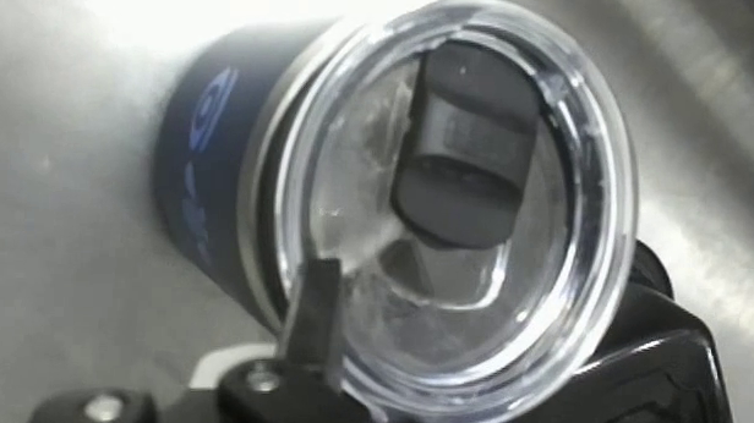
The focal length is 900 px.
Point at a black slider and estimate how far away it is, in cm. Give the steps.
Position in the image: (460, 175)
Endpoints: (445, 246), (490, 51)
Size in the image = sqrt((490 - 445)**2 + (246 - 51)**2) = 200 px
Physical size ~ 4.1 cm
Distance = focal length * physical size / size in the image = 900 * 4.1 / 200 = 18.4 cm
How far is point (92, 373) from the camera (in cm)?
25.6
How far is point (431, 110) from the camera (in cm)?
17.9
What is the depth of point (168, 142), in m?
0.241
